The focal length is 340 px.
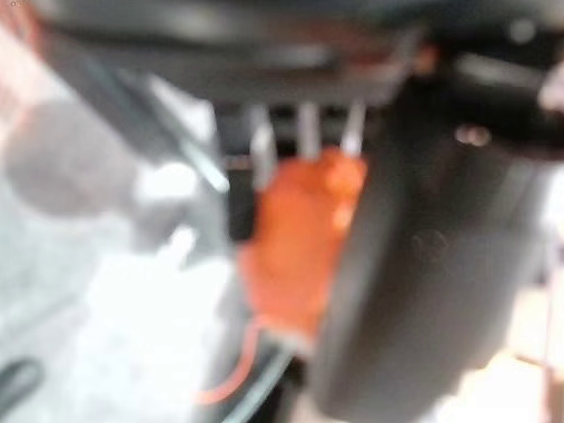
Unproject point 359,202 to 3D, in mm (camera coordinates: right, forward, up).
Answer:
(16, 68, 2)

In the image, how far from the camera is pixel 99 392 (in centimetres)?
65.6

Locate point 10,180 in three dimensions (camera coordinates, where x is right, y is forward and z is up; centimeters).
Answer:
(-39.6, 53.3, 4.5)

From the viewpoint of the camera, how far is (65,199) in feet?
1.920

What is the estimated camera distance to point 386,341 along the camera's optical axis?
2.80 inches

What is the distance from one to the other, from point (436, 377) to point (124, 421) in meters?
0.802

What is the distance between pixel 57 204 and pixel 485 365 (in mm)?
649

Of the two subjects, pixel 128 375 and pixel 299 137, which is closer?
pixel 299 137

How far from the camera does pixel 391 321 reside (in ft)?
0.223

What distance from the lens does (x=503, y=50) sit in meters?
0.049

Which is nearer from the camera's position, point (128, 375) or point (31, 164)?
point (31, 164)

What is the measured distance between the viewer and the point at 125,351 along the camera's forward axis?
0.684 metres

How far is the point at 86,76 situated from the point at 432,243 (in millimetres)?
329

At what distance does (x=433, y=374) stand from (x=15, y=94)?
0.651 m

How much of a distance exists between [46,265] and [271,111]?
1.941 ft

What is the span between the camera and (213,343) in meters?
0.847

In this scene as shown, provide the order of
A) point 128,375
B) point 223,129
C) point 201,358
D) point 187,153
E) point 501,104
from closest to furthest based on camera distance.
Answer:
1. point 501,104
2. point 223,129
3. point 187,153
4. point 128,375
5. point 201,358

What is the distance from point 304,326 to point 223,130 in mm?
86

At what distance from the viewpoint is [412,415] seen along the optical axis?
0.080 m

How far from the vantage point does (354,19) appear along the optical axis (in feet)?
0.151

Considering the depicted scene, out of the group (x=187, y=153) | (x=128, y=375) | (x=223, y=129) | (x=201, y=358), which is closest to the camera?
(x=223, y=129)

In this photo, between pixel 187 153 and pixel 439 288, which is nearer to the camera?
pixel 439 288

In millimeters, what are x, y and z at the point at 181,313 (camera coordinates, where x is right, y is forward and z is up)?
(-218, 771, -223)
